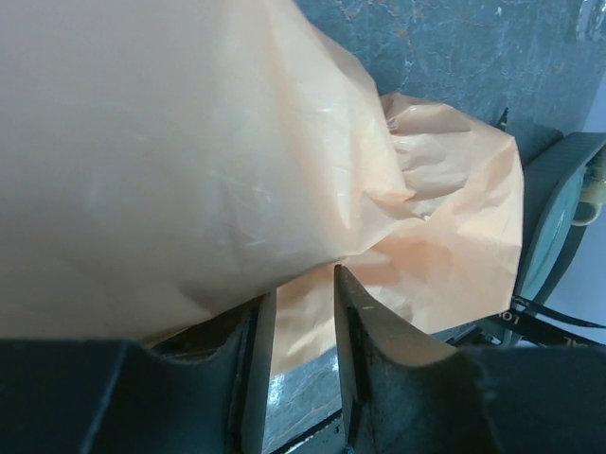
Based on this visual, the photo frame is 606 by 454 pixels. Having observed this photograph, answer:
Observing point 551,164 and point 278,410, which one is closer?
point 278,410

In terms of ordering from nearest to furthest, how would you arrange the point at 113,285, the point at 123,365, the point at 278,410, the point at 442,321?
the point at 123,365
the point at 113,285
the point at 442,321
the point at 278,410

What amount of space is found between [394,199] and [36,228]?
0.415 feet

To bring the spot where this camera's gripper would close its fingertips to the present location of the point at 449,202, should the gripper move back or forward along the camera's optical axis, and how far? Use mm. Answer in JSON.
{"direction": "forward", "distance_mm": 64}

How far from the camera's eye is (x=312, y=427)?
11.97 inches

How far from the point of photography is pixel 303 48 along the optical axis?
0.395 feet

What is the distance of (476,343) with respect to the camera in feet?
1.809

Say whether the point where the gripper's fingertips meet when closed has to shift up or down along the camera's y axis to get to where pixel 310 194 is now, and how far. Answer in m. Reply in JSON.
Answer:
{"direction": "up", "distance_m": 0.031}

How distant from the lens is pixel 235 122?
12.0cm

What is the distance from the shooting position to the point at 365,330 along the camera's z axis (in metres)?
0.085

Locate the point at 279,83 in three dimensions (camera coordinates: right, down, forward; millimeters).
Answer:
(-9, -48, 122)

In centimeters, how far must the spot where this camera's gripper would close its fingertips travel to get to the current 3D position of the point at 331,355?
15.8

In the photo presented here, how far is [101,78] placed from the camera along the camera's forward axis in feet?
0.357

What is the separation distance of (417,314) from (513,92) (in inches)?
10.99

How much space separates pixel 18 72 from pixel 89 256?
5.4cm

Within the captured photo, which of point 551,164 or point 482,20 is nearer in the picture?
point 482,20

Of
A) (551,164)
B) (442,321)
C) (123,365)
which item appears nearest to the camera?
(123,365)

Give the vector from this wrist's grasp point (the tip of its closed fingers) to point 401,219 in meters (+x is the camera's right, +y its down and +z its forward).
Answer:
(0.042, -0.022, 0.010)

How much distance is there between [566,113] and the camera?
55.0 cm

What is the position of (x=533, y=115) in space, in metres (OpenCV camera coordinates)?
(0.270, -0.135, 0.440)

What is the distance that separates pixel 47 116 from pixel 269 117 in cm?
6.4

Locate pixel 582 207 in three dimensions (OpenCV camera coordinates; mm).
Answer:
(425, -33, 569)

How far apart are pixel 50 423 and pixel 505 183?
0.243 metres

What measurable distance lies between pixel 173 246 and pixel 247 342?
0.044m

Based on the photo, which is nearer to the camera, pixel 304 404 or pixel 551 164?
pixel 304 404

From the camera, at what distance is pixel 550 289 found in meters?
0.606

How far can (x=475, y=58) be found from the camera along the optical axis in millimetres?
292
